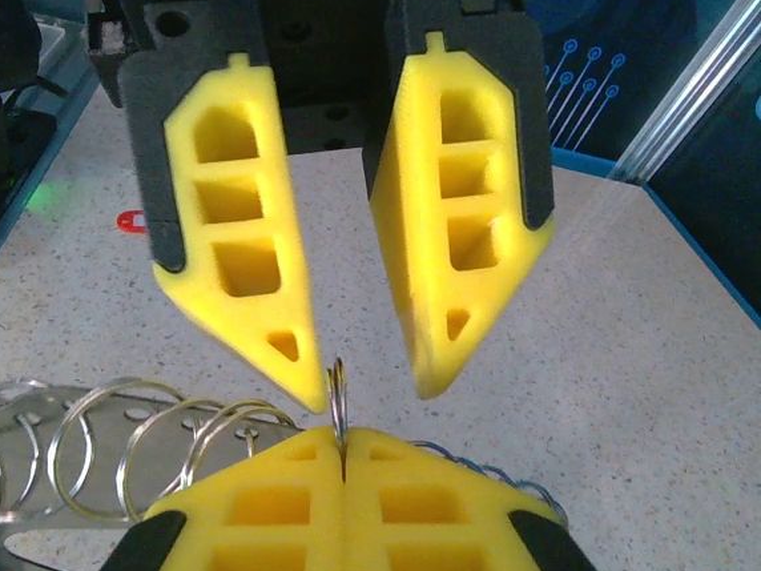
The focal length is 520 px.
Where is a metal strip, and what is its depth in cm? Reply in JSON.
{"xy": [732, 43], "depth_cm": 65.2}
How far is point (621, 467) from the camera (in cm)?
35.8
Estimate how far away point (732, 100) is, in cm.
66.8
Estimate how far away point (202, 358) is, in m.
0.328
